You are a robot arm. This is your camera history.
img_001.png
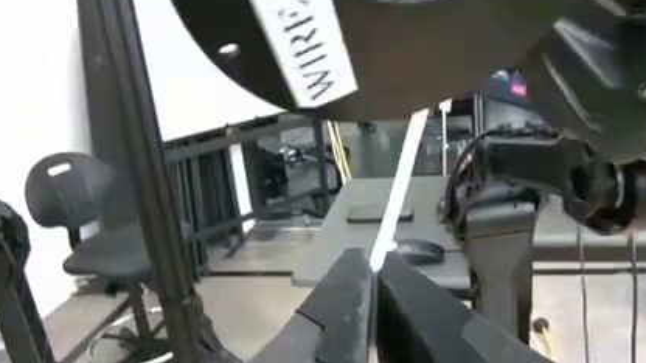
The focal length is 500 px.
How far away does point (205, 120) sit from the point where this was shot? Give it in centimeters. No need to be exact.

283

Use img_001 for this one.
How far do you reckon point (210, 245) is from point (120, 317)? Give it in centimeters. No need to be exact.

79

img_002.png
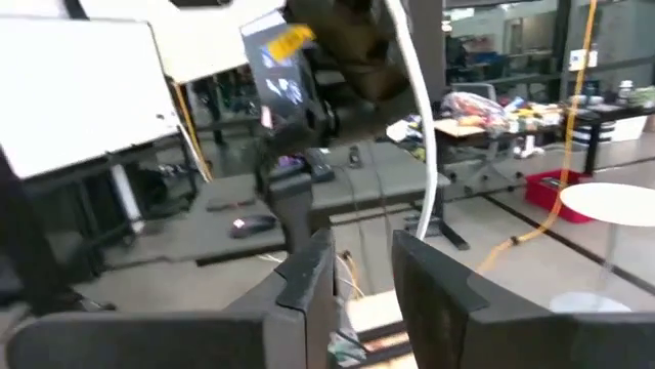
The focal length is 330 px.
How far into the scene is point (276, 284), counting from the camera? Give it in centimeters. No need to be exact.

7

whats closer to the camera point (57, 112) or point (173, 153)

point (57, 112)

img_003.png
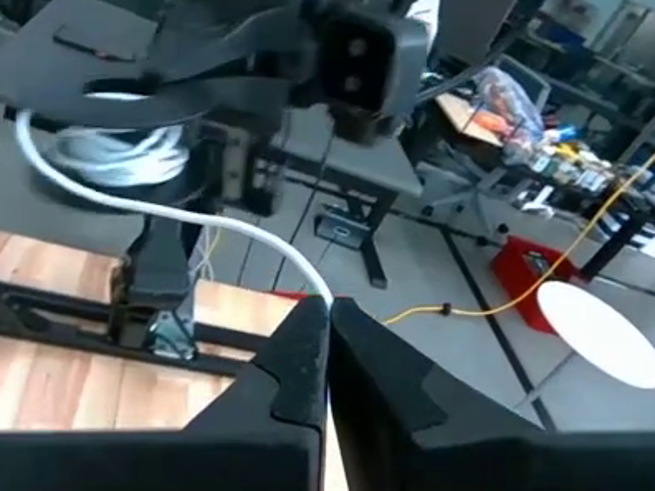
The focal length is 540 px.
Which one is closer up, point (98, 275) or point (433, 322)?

point (98, 275)

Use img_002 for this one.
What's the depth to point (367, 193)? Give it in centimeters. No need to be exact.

91

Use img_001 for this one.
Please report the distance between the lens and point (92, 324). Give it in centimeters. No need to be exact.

265

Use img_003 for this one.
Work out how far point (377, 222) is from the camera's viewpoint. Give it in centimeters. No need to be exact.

276

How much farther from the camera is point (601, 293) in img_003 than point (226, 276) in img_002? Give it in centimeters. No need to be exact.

132

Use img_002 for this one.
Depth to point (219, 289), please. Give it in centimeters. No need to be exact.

219

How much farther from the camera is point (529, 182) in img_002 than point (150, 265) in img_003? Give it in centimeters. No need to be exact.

230

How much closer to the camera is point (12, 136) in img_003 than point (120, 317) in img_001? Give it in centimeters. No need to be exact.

38

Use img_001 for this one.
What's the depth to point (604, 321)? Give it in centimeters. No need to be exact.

223

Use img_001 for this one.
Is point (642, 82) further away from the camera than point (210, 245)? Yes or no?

no

